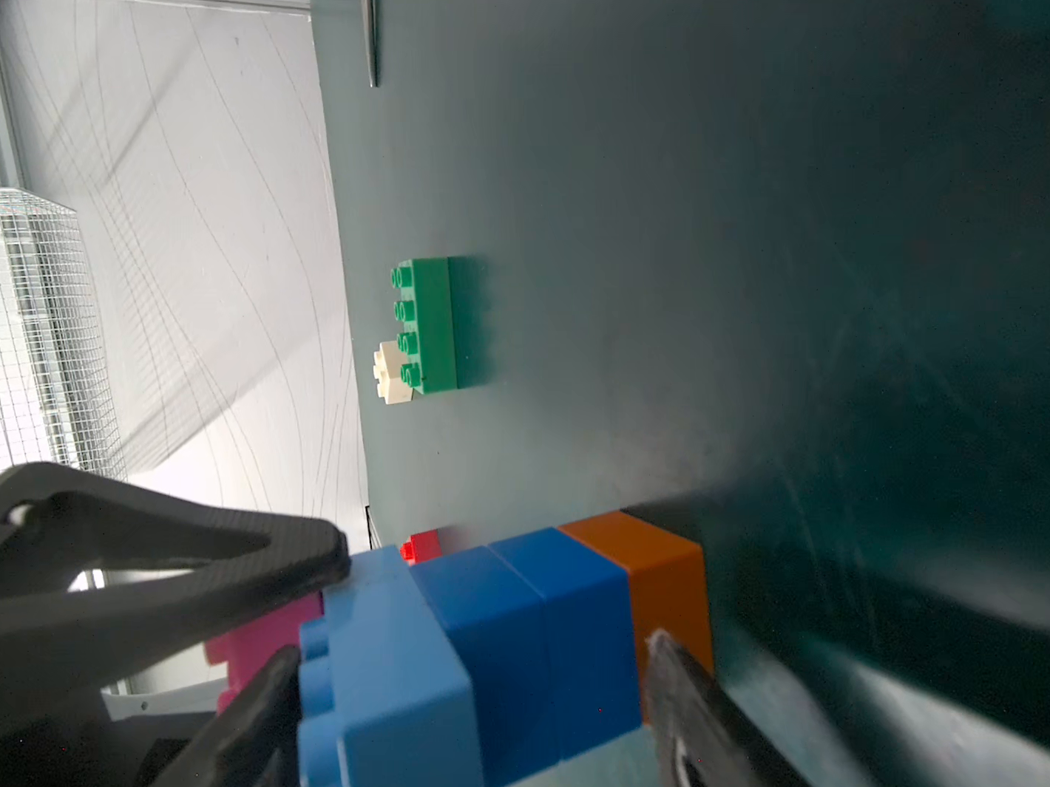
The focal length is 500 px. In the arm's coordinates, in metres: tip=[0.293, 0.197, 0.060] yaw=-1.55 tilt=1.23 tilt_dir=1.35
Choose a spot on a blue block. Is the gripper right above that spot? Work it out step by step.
Blue block: at (551, 630)
Going straight down, the gripper lands at: (688, 613)
Error right in the image: about 0.007 m, ignoring height (the point only appears left of the landing spot because of the viewpoint)
Error up in the image: about 0.011 m, ignoring height (the point only appears below the landing spot because of the viewpoint)
Image right, in the arm's axes = (cos(yaw), sin(yaw)) = (cos(-1.55), sin(-1.55)) = (0.021, -1.000)
Image up, in the arm's axes = (-sin(yaw), cos(yaw)) = (1.000, 0.021)
Move = error right * image right + error up * image up = 0.007 * (0.021, -1.000) + 0.011 * (1.000, 0.021) = (0.011, -0.007) m
New position = tip + move = (0.293, 0.197) + (0.011, -0.007) = (0.304, 0.190) m
Length of the move = sqrt(0.011^2 + (-0.007)^2) = 0.013 m
Lined up (within 0.02 m)? 0.013 < 0.02, so yes
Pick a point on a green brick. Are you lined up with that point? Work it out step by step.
Green brick: at (432, 324)
Going straight down, the gripper lands at: (688, 613)
Error right in the image: about -0.165 m
Error up in the image: about 0.043 m
Image right, in the arm's axes = (cos(yaw), sin(yaw)) = (cos(-1.55), sin(-1.55)) = (0.021, -1.000)
Image up, in the arm's axes = (-sin(yaw), cos(yaw)) = (1.000, 0.021)
Move = error right * image right + error up * image up = -0.165 * (0.021, -1.000) + 0.043 * (1.000, 0.021) = (0.040, 0.166) m
New position = tip + move = (0.293, 0.197) + (0.040, 0.166) = (0.333, 0.363) m
Length of the move = sqrt(0.040^2 + 0.166^2) = 0.171 m
Lined up (within 0.02 m)? 0.171 >= 0.02, so no
